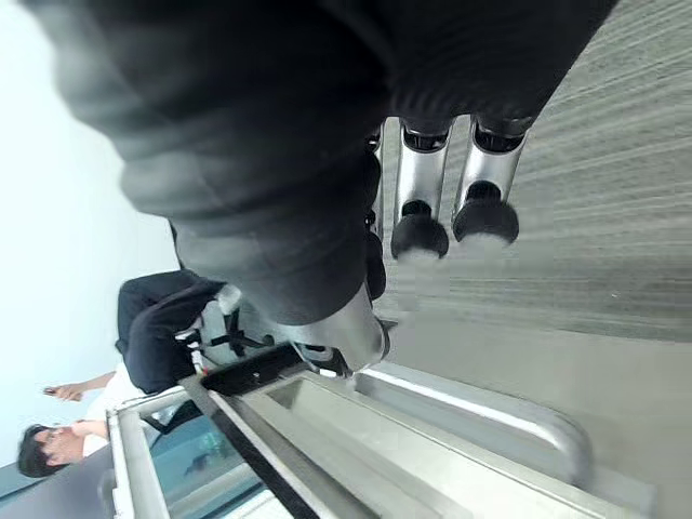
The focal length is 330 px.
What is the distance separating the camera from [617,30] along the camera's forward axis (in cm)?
43.8

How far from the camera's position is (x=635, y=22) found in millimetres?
422

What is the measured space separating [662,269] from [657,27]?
0.332 meters

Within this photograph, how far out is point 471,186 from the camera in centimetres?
12.7

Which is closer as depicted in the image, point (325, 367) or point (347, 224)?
point (347, 224)

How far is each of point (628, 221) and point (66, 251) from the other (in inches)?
79.78

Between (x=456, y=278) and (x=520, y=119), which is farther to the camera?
(x=456, y=278)

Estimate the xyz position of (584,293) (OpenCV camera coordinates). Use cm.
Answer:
(42.8, 3.5, 56.7)

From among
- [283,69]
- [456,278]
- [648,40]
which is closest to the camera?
[283,69]

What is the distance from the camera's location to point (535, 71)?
0.064m

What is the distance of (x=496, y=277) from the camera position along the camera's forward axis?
0.674 m

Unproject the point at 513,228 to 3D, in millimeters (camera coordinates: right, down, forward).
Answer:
(65, -16, 120)

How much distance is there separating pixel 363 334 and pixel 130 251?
75.61 inches

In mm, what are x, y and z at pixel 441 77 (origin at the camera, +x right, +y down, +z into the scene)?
(20, -38, 62)

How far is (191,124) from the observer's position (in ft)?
0.149

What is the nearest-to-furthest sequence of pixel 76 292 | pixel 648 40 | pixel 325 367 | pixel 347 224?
1. pixel 347 224
2. pixel 325 367
3. pixel 648 40
4. pixel 76 292

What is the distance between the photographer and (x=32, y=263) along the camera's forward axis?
4.841 feet

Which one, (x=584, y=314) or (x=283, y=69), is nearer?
(x=283, y=69)

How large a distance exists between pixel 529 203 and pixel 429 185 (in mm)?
554

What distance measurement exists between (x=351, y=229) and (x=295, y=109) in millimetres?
29

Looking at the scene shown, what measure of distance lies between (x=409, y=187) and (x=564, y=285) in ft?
1.937

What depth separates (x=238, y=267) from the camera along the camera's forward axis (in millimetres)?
67

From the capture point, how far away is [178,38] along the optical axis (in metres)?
0.039
